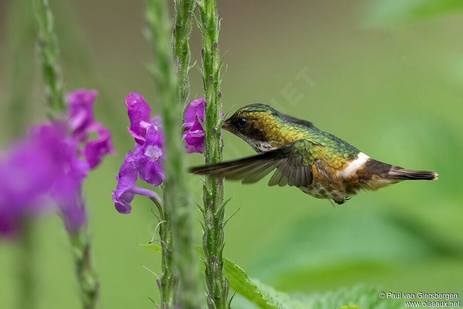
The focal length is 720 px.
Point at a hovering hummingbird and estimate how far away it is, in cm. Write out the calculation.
Position in the image: (303, 157)
Endpoints: (223, 126), (435, 178)
Size in the image = sqrt((435 - 223)^2 + (178 - 126)^2) = 218 px
Real size ≈ 6.8 cm
Depth = focal length * real size / size in the image = 720 * 6.8 / 218 = 22.5 cm
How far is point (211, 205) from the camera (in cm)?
15.2
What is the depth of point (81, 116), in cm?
16.1
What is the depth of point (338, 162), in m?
0.228
